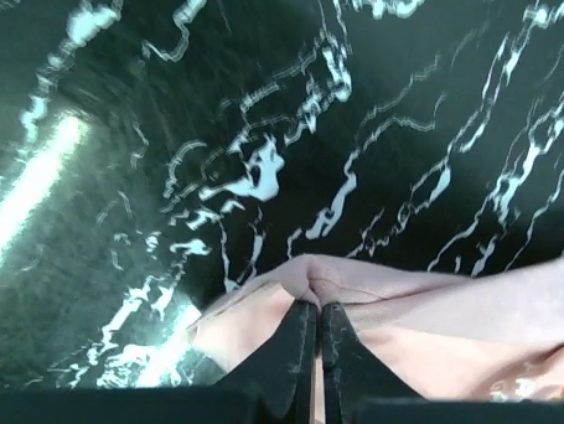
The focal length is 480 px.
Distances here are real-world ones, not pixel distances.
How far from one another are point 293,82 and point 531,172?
19.8cm

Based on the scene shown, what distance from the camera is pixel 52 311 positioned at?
11.68 inches

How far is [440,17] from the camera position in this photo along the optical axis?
32.5 cm

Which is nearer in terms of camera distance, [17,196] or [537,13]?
[17,196]

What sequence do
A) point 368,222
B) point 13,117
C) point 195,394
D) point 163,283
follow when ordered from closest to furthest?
point 195,394 → point 13,117 → point 163,283 → point 368,222

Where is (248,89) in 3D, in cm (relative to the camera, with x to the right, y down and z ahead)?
(-2.0, -7.4, 30.3)

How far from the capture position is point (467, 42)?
0.33 m

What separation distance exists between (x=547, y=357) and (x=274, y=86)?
28.0 cm

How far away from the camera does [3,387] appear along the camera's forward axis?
0.972ft

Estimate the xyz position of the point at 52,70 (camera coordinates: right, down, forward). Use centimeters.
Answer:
(-12.3, -7.6, 27.9)

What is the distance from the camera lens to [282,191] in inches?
12.49

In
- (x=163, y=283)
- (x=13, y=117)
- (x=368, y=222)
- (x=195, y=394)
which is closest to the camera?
(x=195, y=394)

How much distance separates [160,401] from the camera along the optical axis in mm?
35

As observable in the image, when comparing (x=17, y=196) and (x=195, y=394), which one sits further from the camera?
(x=17, y=196)

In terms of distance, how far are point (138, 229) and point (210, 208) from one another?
0.04 metres

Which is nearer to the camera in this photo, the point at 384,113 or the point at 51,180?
the point at 51,180

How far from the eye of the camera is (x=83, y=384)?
0.31 metres

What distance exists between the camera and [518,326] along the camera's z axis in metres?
0.30

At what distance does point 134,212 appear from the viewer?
299 millimetres

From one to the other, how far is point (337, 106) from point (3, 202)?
20.4 centimetres

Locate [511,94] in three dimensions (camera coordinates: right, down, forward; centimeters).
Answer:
(16.8, -8.6, 34.5)

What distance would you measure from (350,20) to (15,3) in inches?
7.31

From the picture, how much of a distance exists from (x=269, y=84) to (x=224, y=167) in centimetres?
5.8
